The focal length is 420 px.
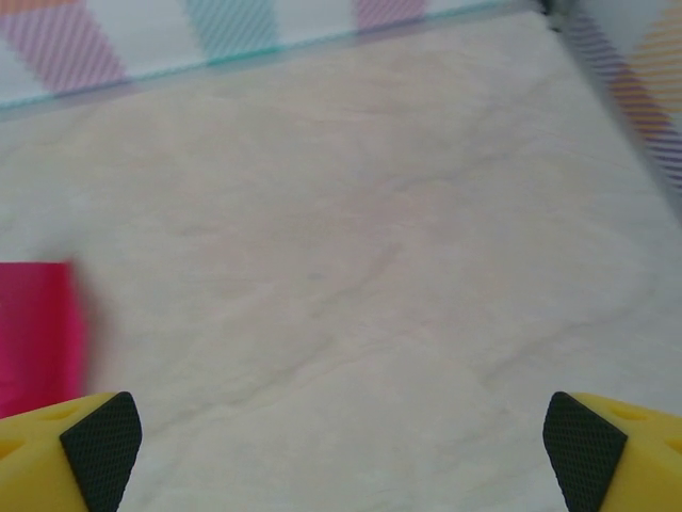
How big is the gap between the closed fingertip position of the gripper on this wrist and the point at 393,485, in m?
0.23

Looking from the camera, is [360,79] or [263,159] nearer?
[263,159]

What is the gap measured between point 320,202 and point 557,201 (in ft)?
0.69

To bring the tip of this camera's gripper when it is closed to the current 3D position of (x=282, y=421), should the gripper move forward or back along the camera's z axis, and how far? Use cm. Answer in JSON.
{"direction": "forward", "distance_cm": 21.0}

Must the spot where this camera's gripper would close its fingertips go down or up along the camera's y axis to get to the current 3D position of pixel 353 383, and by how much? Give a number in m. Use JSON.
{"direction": "down", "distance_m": 0.059}

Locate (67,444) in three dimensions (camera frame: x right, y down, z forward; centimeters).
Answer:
(-4.6, 3.2, 7.2)

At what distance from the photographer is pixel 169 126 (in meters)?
0.42

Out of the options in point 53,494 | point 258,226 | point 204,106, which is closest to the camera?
point 53,494

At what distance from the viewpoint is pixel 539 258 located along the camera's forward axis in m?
0.35

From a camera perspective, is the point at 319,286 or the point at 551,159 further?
the point at 551,159

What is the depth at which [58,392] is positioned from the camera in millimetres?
300

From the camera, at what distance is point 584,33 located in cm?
46.7

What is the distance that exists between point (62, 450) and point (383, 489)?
0.26 meters

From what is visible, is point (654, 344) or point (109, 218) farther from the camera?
point (109, 218)

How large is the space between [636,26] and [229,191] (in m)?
0.43

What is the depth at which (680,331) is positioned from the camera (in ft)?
1.04

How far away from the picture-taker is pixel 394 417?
301 mm

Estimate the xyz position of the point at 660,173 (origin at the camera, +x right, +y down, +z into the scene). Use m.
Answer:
(0.296, -0.077, 0.379)

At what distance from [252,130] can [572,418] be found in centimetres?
38.8

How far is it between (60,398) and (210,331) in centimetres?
11.3

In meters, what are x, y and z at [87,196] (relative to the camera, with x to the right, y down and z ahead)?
(-0.232, -0.057, 0.389)

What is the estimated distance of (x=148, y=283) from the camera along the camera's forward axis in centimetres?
35.2

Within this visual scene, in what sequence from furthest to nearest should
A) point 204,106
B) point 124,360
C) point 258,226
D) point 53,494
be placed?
point 204,106
point 258,226
point 124,360
point 53,494

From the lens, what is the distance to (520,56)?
440 millimetres

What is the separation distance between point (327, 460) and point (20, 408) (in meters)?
0.21

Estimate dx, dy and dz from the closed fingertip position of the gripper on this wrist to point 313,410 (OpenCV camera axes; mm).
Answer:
(-18, 77, 213)

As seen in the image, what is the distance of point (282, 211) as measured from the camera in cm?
37.4
